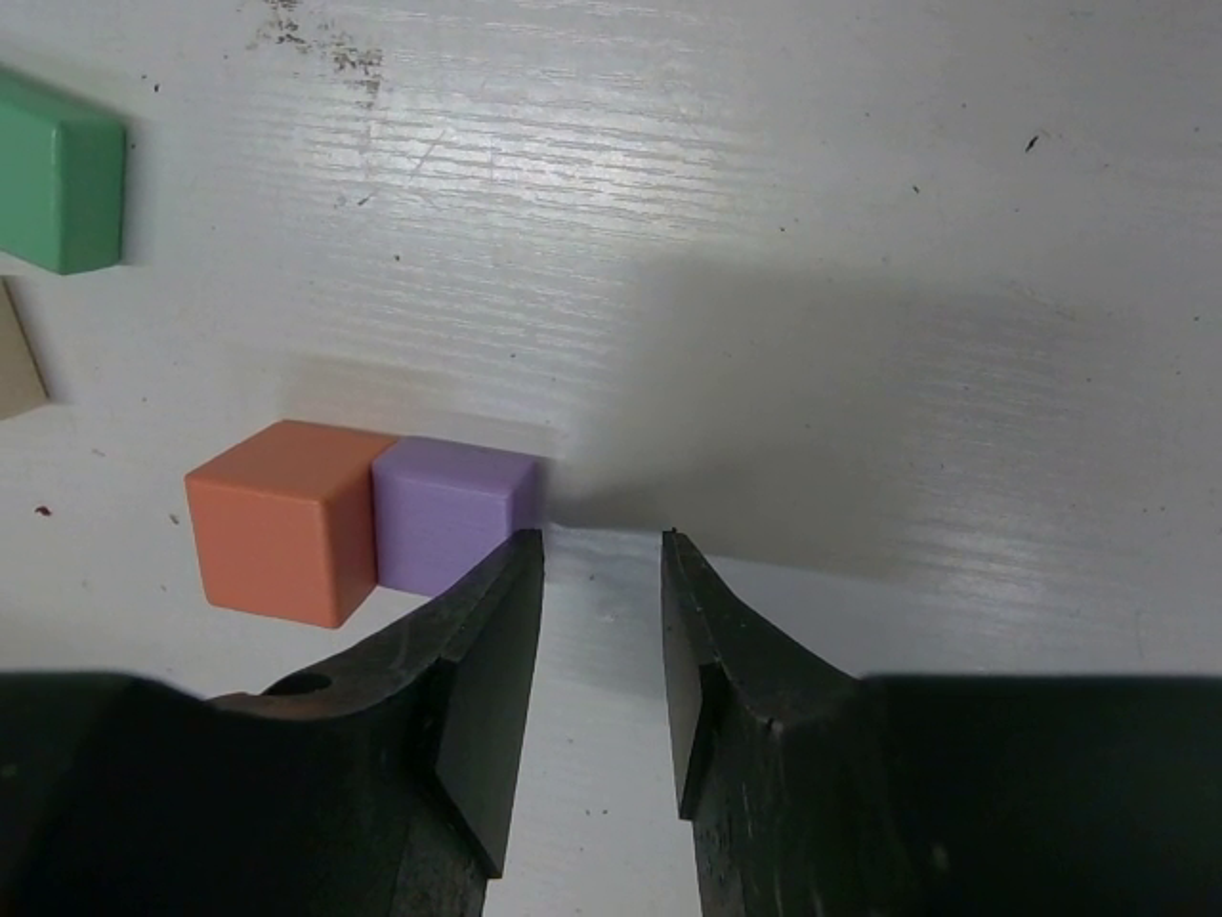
- the orange block at 281,505 span across (mm): 33
- depth to the purple cube (mm): 143
- depth at the green block at 62,144 (mm): 133
